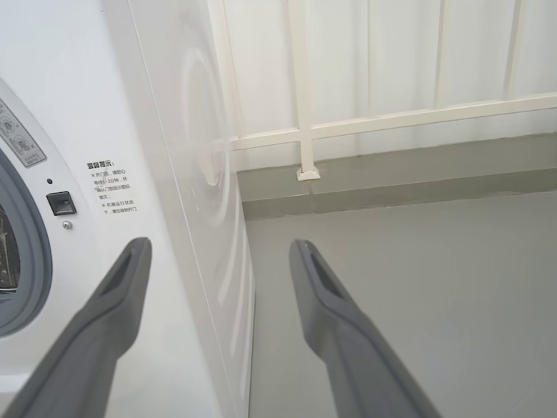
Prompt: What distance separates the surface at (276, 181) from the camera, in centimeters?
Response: Approx. 112.6 centimeters.

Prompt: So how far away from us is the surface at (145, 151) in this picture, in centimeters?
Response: Approx. 25.2 centimeters.

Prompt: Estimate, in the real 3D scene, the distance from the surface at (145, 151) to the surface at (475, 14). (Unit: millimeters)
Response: Approx. 1013 millimeters.

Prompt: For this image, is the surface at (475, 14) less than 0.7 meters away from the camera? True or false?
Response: False.

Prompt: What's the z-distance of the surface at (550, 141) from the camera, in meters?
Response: Approx. 1.146 meters.

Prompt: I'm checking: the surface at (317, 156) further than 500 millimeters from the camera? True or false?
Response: True.

